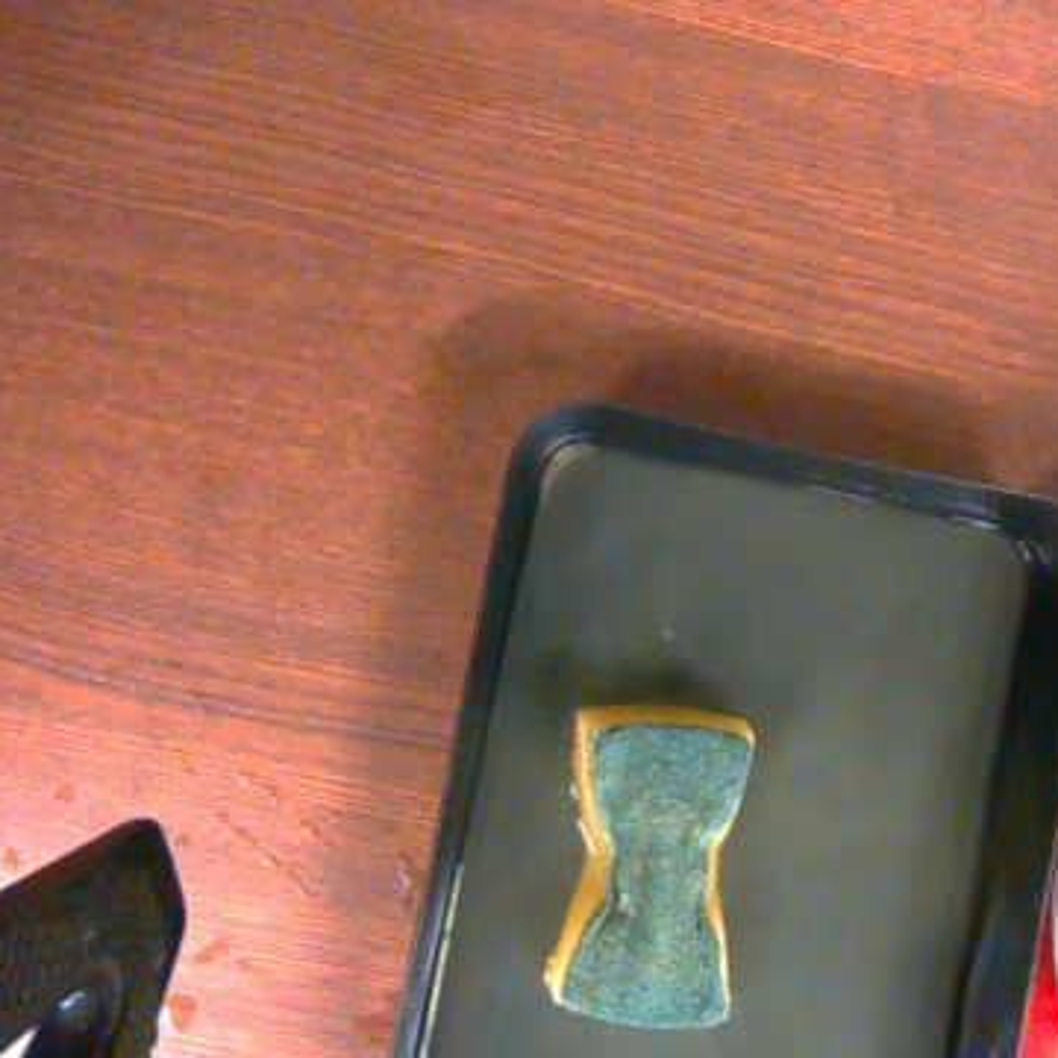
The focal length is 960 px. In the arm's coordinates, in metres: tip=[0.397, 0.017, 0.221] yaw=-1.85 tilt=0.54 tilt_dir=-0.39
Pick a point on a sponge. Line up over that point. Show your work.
Sponge: at (662, 753)
Where the gripper would land: (608, 683)
Gap right in the picture ~ 0.017 m
Gap up in the picture ~ -0.020 m
Picture right, in the arm's axes = (cos(yaw), sin(yaw)) = (cos(-1.85), sin(-1.85)) = (-0.276, -0.961)
Picture up, in the arm's axes = (-sin(yaw), cos(yaw)) = (0.961, -0.276)
Move = gap right * picture right + gap up * picture up = 0.017 * (-0.276, -0.961) + (-0.020) * (0.961, -0.276) = (-0.024, -0.011) m
Target = tip + move = (0.397, 0.017) + (-0.024, -0.011) = (0.373, 0.006) m
Length of the move = sqrt((-0.024)**2 + (-0.011)**2) = 0.026 m
Lined up before the move (within 0.02 m)? 0.026 >= 0.02, so no
